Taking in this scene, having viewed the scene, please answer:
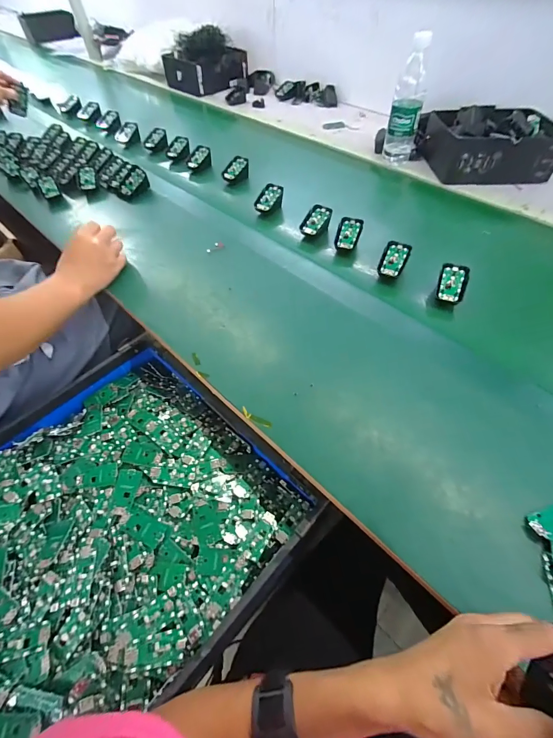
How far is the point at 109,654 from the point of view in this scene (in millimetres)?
375

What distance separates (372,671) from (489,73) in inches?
51.68

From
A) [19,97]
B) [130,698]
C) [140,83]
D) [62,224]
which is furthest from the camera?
[140,83]

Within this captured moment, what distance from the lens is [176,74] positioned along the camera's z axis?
117.1 centimetres

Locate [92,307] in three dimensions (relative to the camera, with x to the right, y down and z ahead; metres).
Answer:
(-0.354, -0.118, 0.633)

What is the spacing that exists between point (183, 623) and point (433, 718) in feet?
0.94

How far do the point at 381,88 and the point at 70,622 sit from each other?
1.50 m

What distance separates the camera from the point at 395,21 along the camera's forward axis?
0.95m

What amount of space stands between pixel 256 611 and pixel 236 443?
0.27 meters

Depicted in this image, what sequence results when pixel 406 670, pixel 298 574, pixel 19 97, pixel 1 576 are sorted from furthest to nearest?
pixel 19 97
pixel 298 574
pixel 1 576
pixel 406 670

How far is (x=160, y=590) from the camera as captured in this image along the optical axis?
1.379 feet

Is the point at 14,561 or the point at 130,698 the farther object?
the point at 14,561

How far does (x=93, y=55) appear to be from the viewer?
1461 mm

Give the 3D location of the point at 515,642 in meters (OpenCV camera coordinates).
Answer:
(0.170, 0.195, 0.234)

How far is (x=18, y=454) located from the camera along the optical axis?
52.0cm

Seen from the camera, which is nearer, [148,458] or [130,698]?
[130,698]

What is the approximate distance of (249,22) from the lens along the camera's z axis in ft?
3.75

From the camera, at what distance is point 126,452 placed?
1.683 ft

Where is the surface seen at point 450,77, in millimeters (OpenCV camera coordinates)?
(518, -865, 977)

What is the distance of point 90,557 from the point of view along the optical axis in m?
0.42

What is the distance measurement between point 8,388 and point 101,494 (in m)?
0.25

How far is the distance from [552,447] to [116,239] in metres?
0.74
